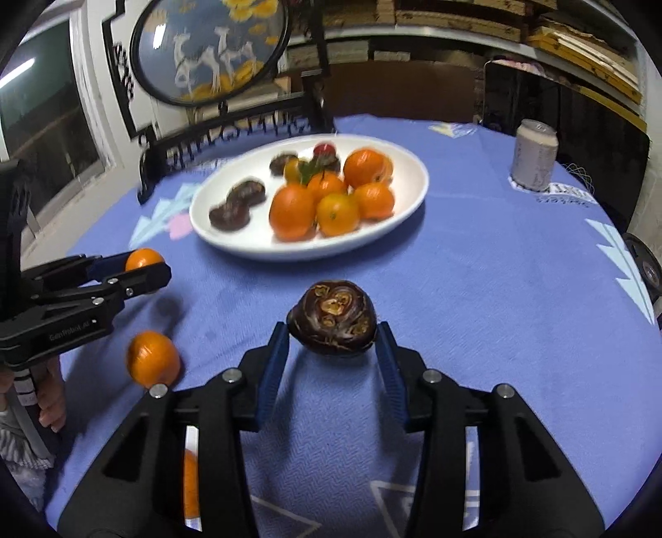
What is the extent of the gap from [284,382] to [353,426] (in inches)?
1.95

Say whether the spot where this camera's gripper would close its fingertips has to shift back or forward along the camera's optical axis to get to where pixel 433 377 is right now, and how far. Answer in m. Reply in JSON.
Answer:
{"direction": "back", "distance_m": 0.055}

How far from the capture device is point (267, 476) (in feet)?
0.320

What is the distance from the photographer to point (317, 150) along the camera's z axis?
1.050 feet

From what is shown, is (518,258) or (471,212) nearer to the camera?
(518,258)

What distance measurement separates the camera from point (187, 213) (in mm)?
304

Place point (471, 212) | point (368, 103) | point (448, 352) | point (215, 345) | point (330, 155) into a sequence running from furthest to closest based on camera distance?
point (368, 103), point (330, 155), point (471, 212), point (215, 345), point (448, 352)

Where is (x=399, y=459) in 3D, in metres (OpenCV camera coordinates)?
(0.035, 0.102, 0.099)

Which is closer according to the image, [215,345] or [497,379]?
[497,379]

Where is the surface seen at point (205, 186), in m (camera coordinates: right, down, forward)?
(-0.152, -0.092, 0.270)

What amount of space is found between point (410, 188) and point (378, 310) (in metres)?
0.138

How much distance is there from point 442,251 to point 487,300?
0.192 ft

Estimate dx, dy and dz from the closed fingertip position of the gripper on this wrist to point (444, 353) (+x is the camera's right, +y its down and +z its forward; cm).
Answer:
(6.9, 1.9, 0.9)

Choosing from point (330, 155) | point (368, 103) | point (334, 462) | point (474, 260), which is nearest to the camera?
point (334, 462)

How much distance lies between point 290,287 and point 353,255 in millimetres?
58

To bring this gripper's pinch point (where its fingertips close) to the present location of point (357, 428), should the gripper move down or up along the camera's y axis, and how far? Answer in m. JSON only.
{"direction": "down", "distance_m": 0.052}

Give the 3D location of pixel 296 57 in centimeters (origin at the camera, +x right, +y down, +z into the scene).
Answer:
(-16.8, -97.9, 91.3)

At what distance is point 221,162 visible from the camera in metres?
0.423

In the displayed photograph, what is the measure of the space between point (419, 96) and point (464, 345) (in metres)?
1.066

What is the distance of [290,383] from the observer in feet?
0.456

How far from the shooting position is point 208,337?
0.545 feet

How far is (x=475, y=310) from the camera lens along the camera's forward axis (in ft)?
0.510

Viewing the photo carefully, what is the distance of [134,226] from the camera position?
310 mm

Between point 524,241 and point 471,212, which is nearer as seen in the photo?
point 524,241

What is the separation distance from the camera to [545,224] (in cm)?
20.6

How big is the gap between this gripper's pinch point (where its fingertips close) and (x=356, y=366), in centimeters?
3.2

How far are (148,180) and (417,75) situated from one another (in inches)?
40.07
